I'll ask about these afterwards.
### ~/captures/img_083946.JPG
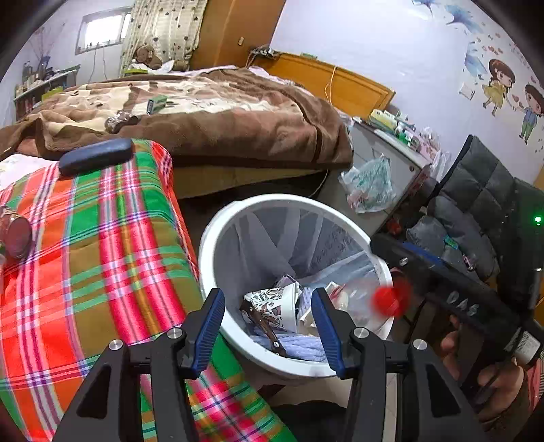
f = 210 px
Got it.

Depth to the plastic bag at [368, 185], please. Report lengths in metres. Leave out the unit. 0.83
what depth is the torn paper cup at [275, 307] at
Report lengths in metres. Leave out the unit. 0.26
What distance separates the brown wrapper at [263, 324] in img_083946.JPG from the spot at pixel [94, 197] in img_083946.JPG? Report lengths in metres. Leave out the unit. 0.29
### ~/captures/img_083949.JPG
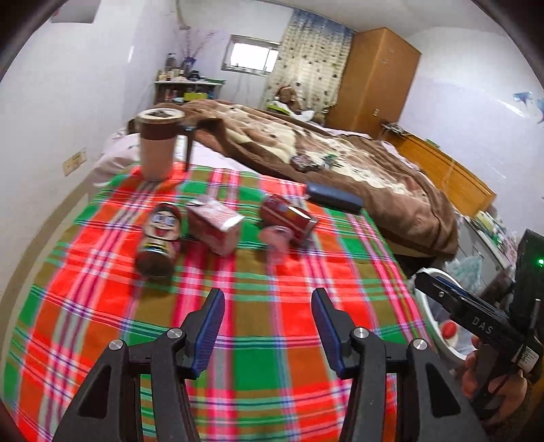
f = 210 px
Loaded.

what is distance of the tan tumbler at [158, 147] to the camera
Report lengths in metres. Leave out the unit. 0.31
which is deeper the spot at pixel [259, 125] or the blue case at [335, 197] spot at pixel [259, 125]
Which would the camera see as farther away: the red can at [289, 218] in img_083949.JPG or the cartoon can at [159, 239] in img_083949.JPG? red can
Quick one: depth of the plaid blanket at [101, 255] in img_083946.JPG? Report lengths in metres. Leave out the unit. 0.16
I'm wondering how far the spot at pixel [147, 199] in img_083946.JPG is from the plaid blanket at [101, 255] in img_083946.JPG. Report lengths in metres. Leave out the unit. 0.09
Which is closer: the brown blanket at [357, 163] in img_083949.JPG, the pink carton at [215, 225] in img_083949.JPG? pink carton
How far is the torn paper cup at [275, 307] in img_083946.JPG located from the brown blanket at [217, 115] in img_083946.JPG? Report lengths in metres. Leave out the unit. 0.60
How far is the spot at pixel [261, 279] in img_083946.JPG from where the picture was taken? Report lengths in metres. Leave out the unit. 0.35
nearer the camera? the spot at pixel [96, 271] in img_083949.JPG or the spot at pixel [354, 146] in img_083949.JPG spot at pixel [96, 271] in img_083949.JPG
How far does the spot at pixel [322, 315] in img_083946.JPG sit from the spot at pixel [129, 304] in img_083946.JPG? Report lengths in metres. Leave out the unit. 0.16
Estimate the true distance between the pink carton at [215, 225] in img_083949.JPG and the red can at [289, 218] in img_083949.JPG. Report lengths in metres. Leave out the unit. 0.11
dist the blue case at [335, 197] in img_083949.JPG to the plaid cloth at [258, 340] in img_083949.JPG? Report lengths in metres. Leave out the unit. 0.35
